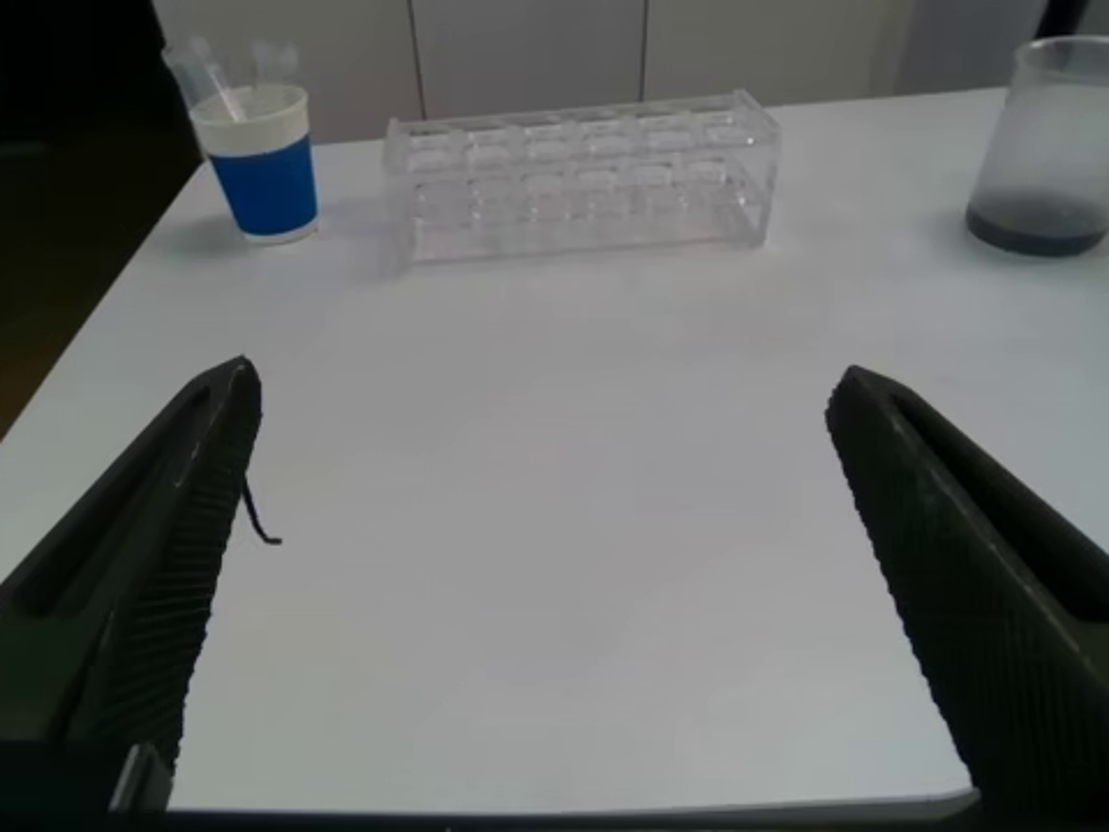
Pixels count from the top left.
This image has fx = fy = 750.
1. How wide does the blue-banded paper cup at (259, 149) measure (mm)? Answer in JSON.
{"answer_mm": 65}
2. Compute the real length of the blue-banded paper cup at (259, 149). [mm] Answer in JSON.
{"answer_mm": 108}
